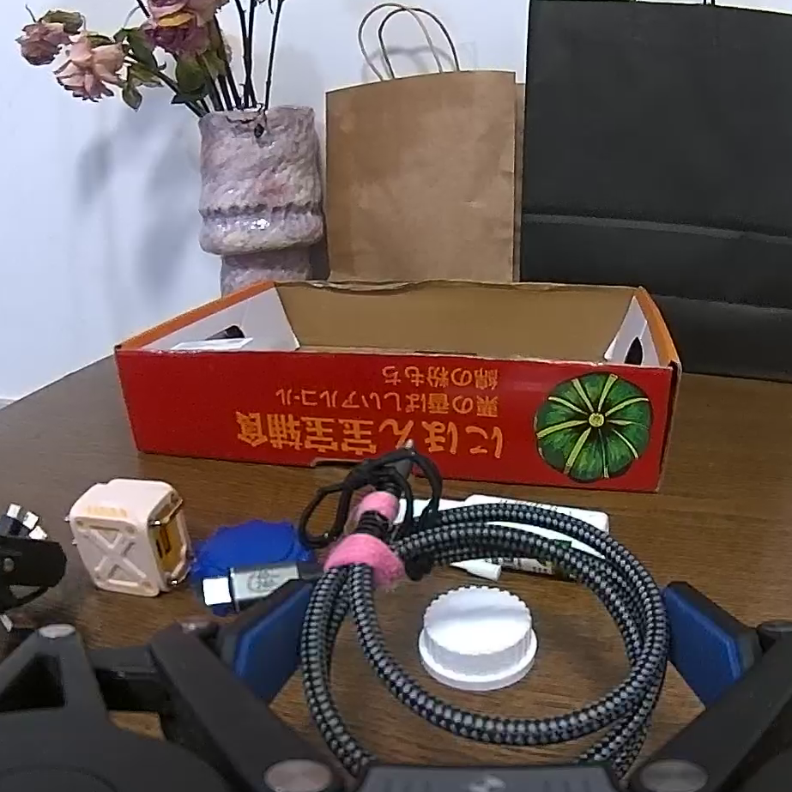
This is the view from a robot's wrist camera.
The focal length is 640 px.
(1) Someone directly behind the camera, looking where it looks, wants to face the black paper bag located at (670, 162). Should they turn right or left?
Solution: right
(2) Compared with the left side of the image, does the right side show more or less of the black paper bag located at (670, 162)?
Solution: more
